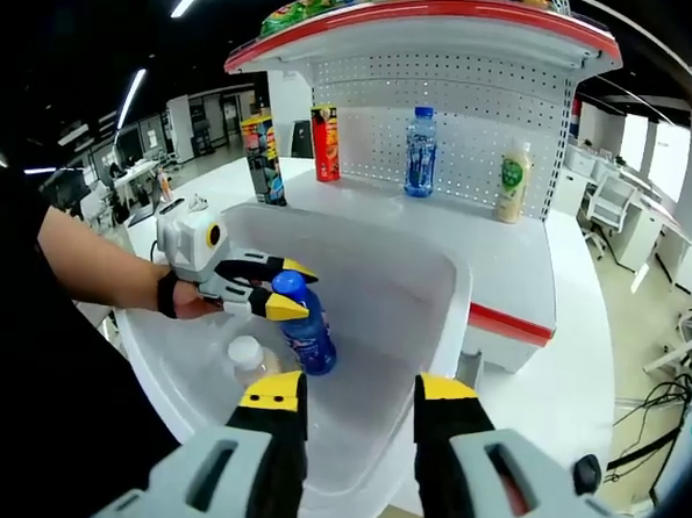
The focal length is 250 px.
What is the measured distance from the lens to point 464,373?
0.187 m

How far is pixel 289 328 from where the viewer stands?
0.301 meters

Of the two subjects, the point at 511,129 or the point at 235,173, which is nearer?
the point at 511,129

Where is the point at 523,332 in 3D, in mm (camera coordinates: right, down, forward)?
(218, 93, 235)

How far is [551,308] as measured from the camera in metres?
0.246

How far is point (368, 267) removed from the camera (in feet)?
1.068

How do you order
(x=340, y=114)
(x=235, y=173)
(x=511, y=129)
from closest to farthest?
(x=511, y=129)
(x=340, y=114)
(x=235, y=173)

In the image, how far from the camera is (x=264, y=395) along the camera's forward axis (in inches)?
3.13

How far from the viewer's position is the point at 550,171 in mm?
375

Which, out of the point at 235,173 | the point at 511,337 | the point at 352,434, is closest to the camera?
the point at 511,337

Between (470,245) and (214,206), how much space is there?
109.8cm

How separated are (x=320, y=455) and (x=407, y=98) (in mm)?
741

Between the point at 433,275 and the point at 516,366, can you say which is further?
the point at 516,366

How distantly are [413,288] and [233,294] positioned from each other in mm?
214

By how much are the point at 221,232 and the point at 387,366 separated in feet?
1.052

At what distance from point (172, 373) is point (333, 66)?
0.814m

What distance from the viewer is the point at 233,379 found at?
1.248ft

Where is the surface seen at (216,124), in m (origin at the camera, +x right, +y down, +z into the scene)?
(-3.744, -3.775, 5.505)

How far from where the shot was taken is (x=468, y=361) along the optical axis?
195 mm

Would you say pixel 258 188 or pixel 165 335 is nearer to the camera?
pixel 165 335

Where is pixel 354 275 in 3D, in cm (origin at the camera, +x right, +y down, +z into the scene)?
(1.1, 2.4, 34.5)

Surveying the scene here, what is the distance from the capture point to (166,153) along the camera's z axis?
16.534ft

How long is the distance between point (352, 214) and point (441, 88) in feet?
1.198
